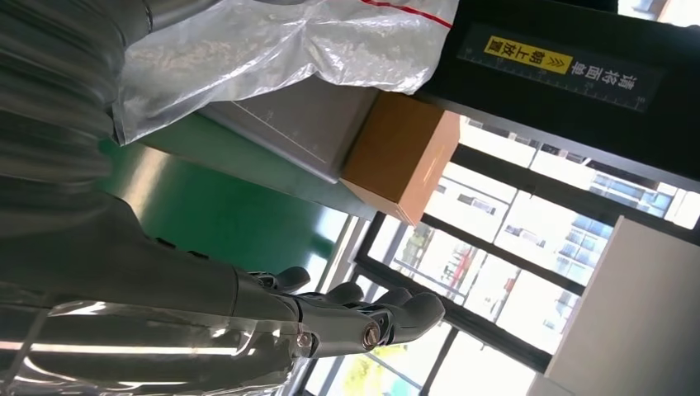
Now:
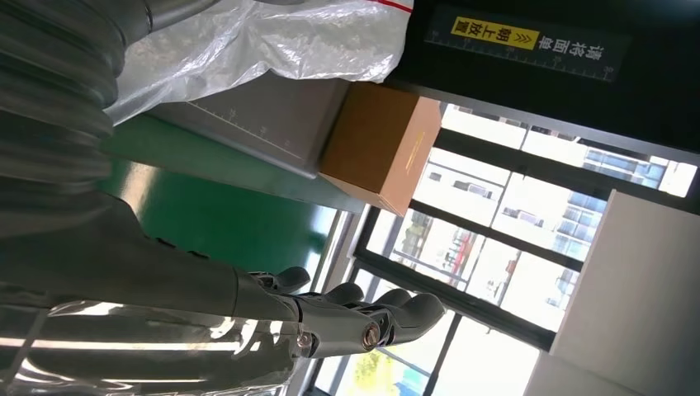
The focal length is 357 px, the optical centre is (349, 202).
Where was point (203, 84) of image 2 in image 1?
[253, 83]
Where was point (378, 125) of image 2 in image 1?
[402, 136]
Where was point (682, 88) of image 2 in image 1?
out of view
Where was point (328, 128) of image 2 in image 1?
[353, 135]
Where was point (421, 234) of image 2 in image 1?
[421, 245]
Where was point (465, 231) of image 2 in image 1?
[467, 245]
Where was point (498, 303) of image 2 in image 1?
[494, 320]
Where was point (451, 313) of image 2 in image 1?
[447, 326]
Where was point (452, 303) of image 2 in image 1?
[449, 316]
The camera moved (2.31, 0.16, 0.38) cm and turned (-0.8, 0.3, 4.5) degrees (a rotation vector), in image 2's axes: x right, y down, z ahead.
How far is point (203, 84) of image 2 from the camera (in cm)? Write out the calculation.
Match in image 1: (253, 83)
Lens distortion: small
Corrected for the turn = (253, 83) rotated by (0.8, -0.3, -4.5) degrees = (241, 85)
Shift in x = 241 - 203 = 38 px
Pixels from centre = 241 - 349 = -108 px
Depth = (focal length * move right - pixels from centre * move ahead) / shift = (357 * 2.31 - (-108) * 0.38) / 38 = (824.67 - (-41.04)) / 38 = 865.71 / 38 = 22.8 cm
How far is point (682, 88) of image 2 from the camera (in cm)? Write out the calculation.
Match in image 1: out of view, so can't triangulate
Estimated depth ≈ 32.2 cm
